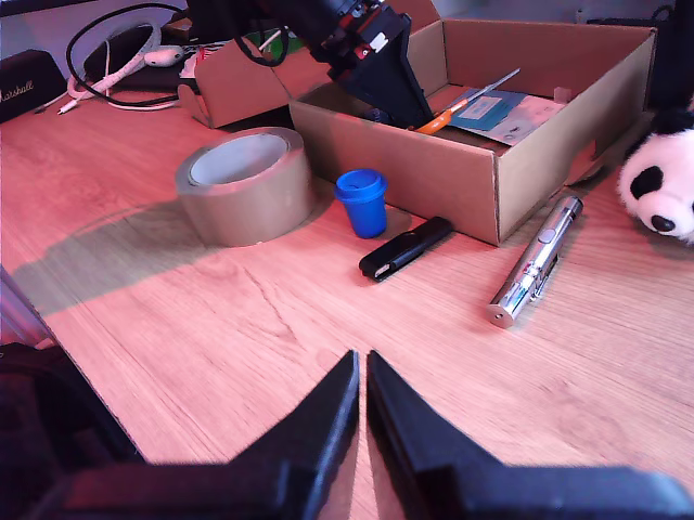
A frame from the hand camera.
distance camera to the surface at (172,329) = 12.9 inches
the surface at (670,30)-to-surface at (84,20) depth gap = 13.8 inches
how much farther the surface at (171,442) is than the surface at (657,426) = 1.9 inches
the surface at (171,442)–the surface at (670,30) distance = 22.5 inches
nearest pick (the surface at (2,80), the surface at (500,259)) = the surface at (500,259)
d(the surface at (2,80), the surface at (172,329)) = 26.2 inches
